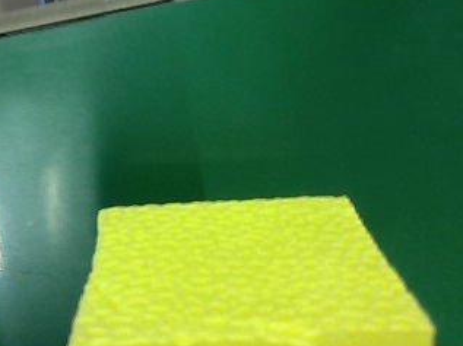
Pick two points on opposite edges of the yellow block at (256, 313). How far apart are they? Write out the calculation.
Real size: about 6.1 cm
Endpoints: (78, 313), (424, 313)
Size in pixels = 424 - 78 = 346 px
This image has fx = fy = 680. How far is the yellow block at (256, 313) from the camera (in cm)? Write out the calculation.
Depth = focal length * real size / size in pixels = 680 * 6.1 / 346 = 12.0 cm
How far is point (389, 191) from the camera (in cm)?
18.7
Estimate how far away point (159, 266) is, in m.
0.14
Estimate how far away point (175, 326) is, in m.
0.12
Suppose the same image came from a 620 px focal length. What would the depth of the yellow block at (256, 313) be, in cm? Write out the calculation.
Depth = focal length * real size / size in pixels = 620 * 6.1 / 346 = 10.9 cm
